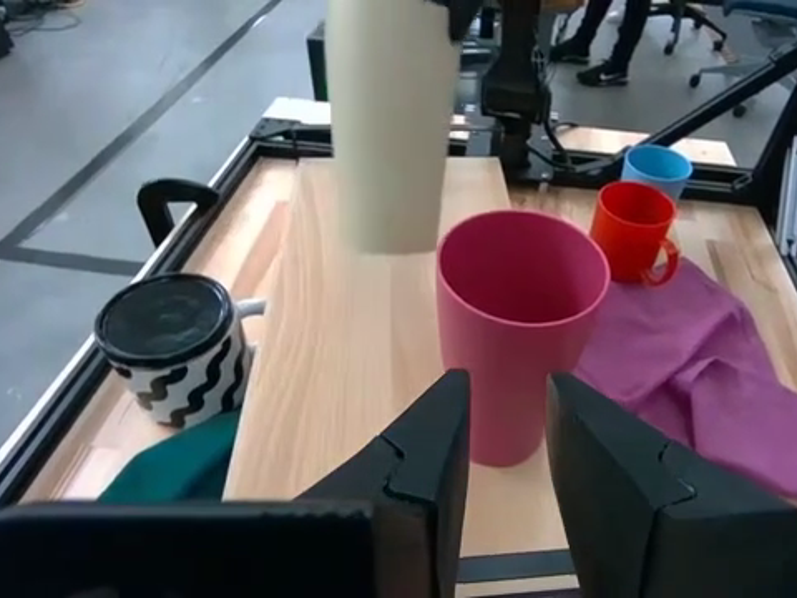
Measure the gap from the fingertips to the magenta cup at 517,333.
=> 10.8 centimetres
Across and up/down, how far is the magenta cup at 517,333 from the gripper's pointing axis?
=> 1.0 centimetres right and 3.0 centimetres down
